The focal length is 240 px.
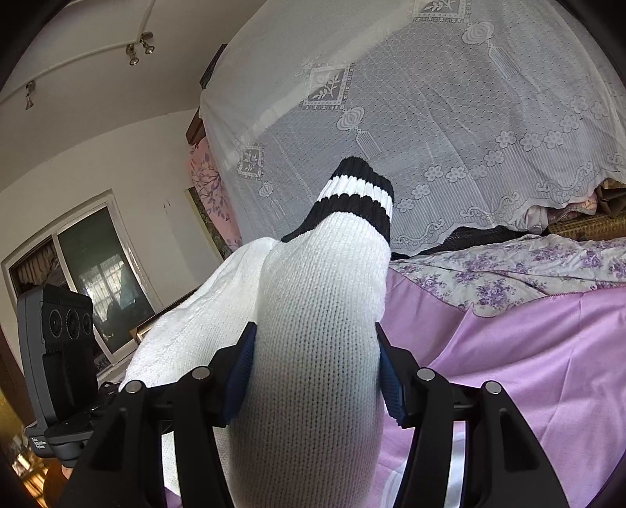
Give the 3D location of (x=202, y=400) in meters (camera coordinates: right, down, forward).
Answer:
(-0.039, 0.047, 0.068)

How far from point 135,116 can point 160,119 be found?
0.794 feet

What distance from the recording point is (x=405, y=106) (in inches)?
18.64

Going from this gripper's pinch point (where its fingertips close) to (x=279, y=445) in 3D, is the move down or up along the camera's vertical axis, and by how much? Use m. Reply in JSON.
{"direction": "down", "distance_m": 0.032}

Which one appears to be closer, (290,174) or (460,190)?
(460,190)

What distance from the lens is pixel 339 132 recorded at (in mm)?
621

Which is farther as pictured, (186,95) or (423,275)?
(186,95)

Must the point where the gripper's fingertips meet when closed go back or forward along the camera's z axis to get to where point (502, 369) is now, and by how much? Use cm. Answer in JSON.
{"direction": "forward", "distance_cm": 8.9}

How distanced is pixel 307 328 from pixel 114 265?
187.2 cm

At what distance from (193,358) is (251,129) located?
0.901 meters

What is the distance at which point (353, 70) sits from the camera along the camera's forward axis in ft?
1.630

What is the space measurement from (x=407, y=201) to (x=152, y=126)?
2014 mm

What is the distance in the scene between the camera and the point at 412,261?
591 millimetres

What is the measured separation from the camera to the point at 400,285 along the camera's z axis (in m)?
0.523

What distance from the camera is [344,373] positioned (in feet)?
0.288

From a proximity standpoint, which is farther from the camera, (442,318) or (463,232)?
(463,232)

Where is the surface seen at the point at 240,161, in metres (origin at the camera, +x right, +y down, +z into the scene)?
(-0.317, -0.442, 0.919)

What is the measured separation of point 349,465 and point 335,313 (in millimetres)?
66

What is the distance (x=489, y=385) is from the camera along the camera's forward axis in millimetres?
62

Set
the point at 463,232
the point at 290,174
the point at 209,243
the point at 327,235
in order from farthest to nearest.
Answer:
the point at 209,243 → the point at 290,174 → the point at 463,232 → the point at 327,235

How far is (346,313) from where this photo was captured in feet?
0.334

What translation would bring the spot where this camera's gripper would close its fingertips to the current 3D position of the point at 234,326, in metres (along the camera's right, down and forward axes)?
(-0.056, 0.004, 0.024)

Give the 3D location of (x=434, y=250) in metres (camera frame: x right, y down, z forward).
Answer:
(0.338, -0.045, 0.622)

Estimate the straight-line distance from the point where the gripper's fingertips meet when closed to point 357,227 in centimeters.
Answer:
6.2

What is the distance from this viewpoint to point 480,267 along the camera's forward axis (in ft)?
1.351

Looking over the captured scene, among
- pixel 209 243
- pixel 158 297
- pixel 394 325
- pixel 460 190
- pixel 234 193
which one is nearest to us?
pixel 394 325

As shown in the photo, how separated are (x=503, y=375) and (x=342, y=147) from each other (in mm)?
668
